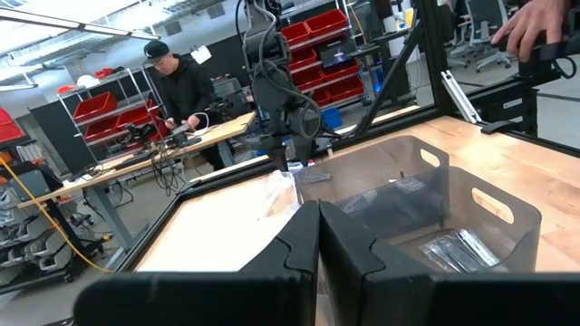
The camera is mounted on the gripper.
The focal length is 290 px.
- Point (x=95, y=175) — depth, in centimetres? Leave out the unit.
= 227.4
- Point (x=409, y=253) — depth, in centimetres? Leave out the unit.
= 33.5
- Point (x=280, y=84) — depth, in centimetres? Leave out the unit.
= 49.1
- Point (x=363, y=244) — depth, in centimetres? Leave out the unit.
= 7.1
